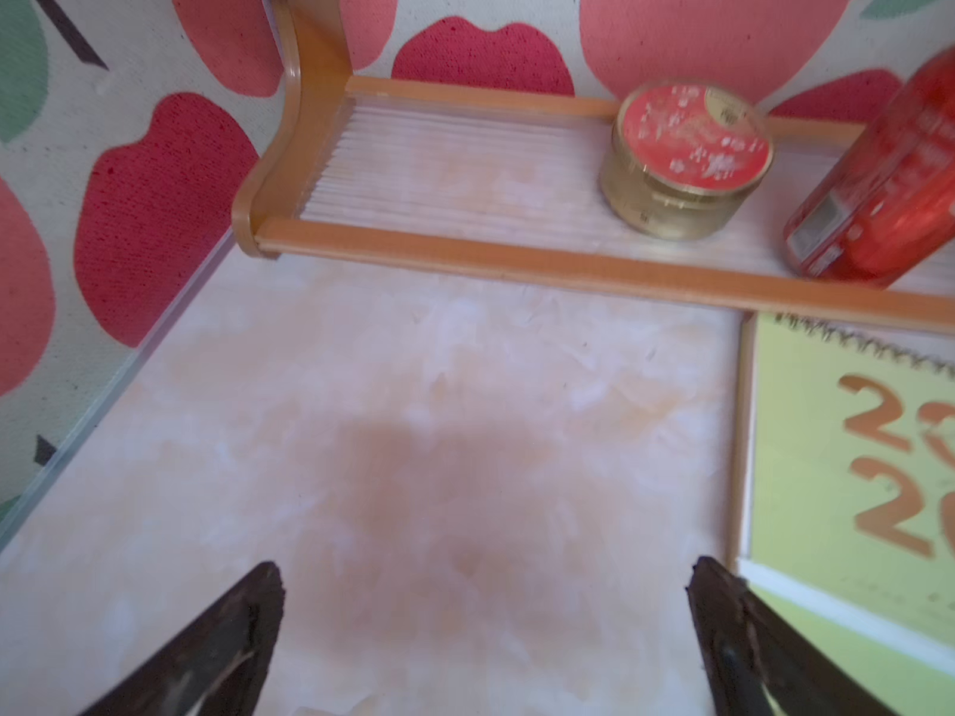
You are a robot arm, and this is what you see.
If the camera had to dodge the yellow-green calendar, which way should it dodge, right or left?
left
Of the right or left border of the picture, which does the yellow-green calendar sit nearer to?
right
